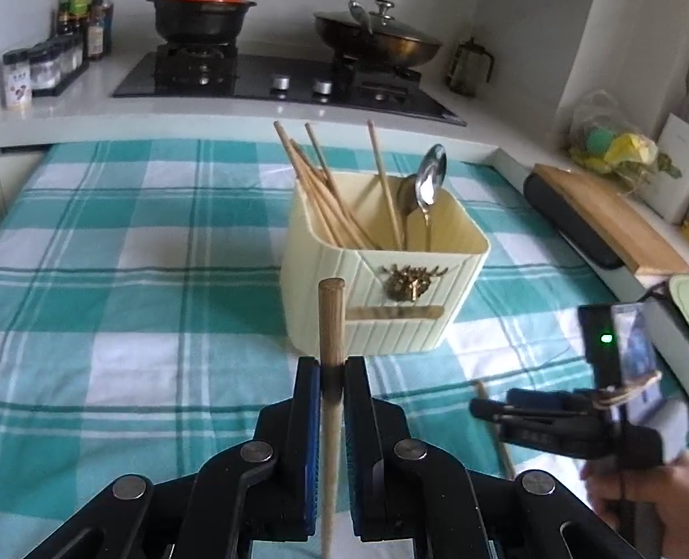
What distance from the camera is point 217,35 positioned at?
0.75m

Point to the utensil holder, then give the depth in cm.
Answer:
(384,282), 32.6 cm

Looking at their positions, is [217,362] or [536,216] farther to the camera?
[536,216]

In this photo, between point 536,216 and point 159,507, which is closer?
point 159,507

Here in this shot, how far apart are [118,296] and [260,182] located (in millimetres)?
295

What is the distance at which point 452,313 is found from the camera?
377 mm

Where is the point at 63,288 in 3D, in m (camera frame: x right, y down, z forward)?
(-0.289, 0.012, 0.357)

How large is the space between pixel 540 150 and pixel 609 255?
0.43 m

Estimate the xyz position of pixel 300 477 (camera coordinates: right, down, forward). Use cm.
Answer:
(-0.9, 4.1, 7.9)

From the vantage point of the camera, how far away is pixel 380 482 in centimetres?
7.8

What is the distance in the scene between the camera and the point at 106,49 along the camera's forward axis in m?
0.86

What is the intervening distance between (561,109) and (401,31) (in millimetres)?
456

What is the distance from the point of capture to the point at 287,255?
1.294 feet

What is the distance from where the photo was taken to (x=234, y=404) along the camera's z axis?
31.9 cm

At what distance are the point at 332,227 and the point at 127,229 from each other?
261 mm

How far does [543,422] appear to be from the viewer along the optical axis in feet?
0.80

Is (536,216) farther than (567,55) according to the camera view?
No

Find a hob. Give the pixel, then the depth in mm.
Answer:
[277,79], 746 mm

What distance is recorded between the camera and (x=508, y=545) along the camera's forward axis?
65 millimetres

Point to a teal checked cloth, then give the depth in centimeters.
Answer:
[116,289], 37.5 centimeters
